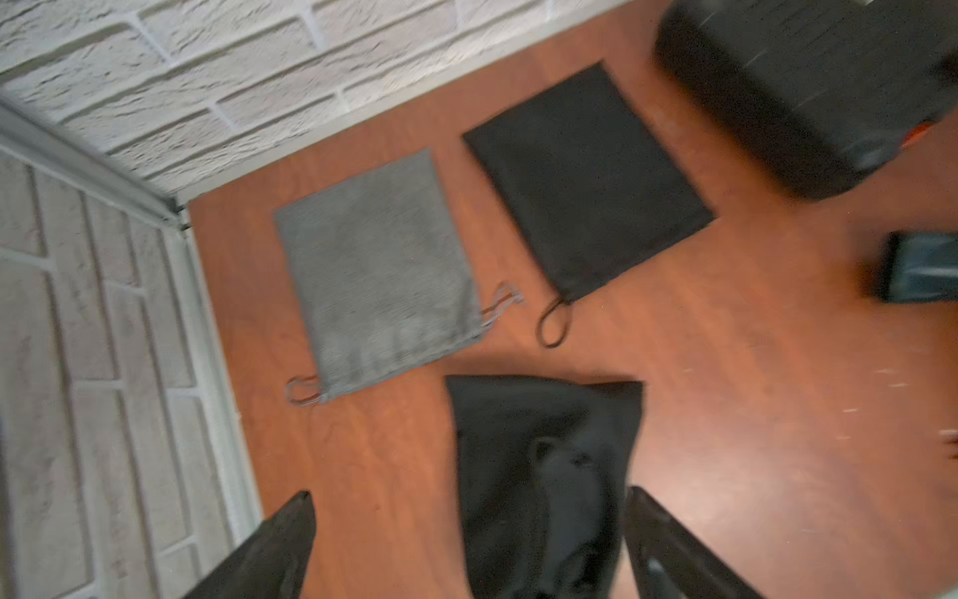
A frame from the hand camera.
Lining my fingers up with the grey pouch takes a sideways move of 0.105 meters to the left.
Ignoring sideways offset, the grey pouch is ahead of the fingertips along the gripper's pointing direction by 0.305 meters.
